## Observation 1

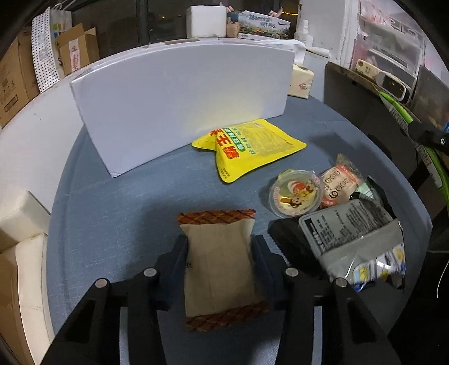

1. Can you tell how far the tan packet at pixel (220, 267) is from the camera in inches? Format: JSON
{"answer_in": 4.1}
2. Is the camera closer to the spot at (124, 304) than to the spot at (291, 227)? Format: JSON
{"answer": true}
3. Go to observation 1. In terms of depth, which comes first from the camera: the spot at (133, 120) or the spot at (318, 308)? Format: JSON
{"answer": "spot at (318, 308)"}
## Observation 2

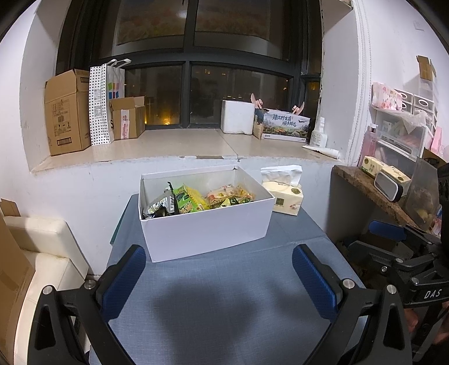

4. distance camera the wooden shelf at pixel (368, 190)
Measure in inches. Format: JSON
{"answer_in": 20.0}
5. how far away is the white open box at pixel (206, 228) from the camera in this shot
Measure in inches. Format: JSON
{"answer_in": 13.4}
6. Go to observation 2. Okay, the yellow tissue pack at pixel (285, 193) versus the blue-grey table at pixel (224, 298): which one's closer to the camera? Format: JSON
{"answer": "blue-grey table"}
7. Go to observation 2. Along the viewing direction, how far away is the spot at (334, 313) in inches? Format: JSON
{"answer_in": 2.2}
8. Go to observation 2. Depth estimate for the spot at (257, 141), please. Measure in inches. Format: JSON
{"answer_in": 32.8}
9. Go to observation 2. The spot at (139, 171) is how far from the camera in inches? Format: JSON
{"answer_in": 21.7}
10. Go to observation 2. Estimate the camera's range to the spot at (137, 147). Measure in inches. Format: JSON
{"answer_in": 25.7}
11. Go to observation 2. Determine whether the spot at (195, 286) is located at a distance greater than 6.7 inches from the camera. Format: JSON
{"answer": true}
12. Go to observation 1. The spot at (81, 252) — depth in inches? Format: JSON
{"answer_in": 4.5}
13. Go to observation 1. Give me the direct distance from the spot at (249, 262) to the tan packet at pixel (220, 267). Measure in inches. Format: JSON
{"answer_in": 0.7}
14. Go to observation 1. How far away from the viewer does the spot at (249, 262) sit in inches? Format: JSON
{"answer_in": 4.2}
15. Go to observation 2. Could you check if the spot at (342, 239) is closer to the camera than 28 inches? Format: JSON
{"answer": false}
